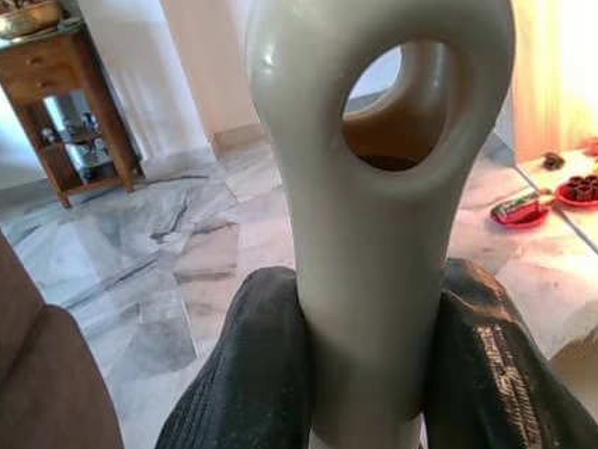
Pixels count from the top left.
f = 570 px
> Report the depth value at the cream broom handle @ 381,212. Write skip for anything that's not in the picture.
2.6 inches
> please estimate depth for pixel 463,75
2.6 inches
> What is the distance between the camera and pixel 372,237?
2.6 inches
